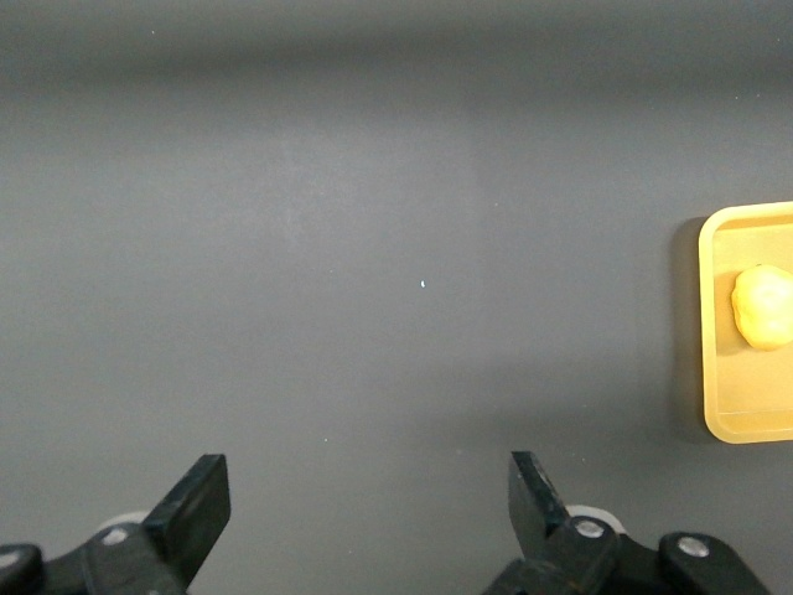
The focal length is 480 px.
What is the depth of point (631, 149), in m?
0.536
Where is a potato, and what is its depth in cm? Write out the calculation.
Position in the image: (765, 309)
Opposite edges: (762, 264), (762, 348)
Size in pixels = 348 - 264 = 84 px
Physical size ≈ 9.1 cm
Distance from the camera = focal length · physical size / size in pixels = 480 · 9.1 / 84 = 52.0 cm
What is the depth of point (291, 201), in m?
0.553
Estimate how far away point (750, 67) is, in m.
0.525
